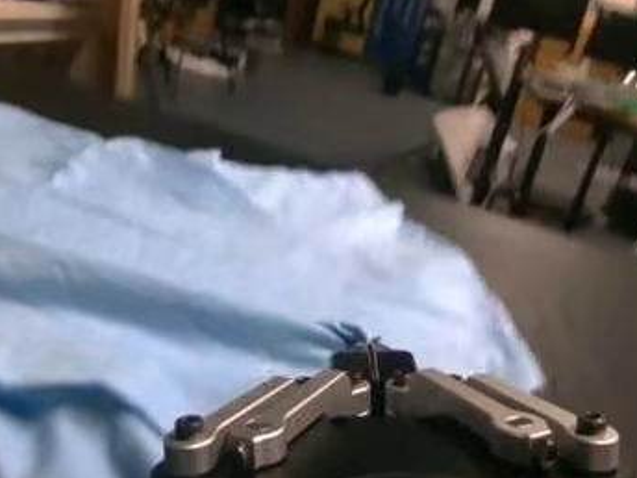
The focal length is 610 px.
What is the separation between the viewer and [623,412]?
0.29 meters

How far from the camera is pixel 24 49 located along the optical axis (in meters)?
1.11

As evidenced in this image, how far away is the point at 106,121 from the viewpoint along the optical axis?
0.51 metres

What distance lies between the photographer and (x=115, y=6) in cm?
108.7

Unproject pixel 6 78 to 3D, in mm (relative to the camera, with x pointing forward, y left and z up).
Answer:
(566, 289, 148)

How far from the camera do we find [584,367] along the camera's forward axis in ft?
1.04

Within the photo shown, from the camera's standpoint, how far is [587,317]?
360 mm

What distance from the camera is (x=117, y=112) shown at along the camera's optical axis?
1.756ft

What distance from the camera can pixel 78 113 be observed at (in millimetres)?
515

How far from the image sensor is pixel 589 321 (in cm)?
35.8
